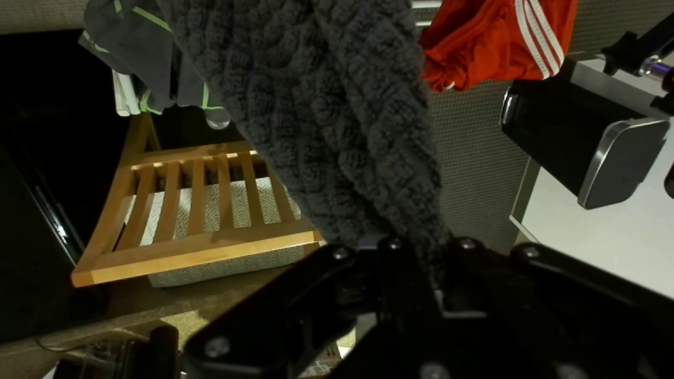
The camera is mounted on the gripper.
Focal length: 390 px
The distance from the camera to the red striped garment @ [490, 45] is 611mm.
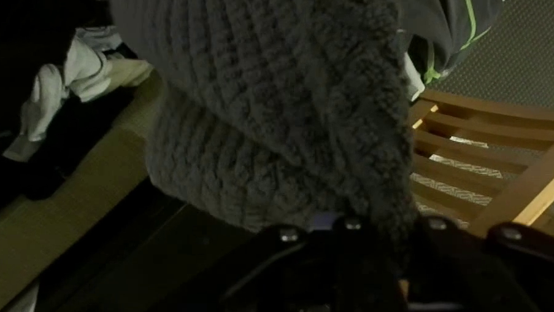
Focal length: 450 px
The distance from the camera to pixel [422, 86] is 554mm.
